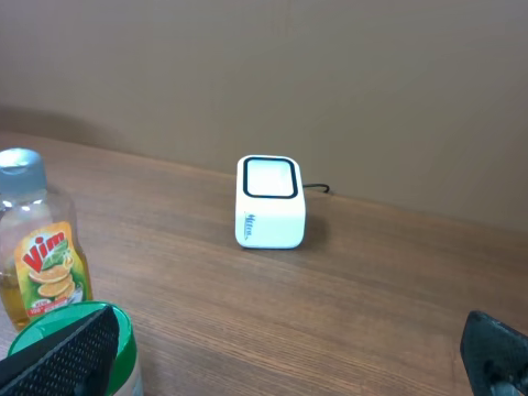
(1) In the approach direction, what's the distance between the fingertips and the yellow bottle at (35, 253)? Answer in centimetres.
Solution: 15.2 centimetres.
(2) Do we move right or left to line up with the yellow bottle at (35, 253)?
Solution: Left.
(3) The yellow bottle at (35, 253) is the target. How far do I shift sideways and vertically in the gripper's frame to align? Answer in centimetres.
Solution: Left: 19.3 centimetres, down: 7.9 centimetres.
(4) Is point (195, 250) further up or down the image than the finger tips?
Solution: Up.
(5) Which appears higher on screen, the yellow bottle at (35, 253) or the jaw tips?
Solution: The yellow bottle at (35, 253).
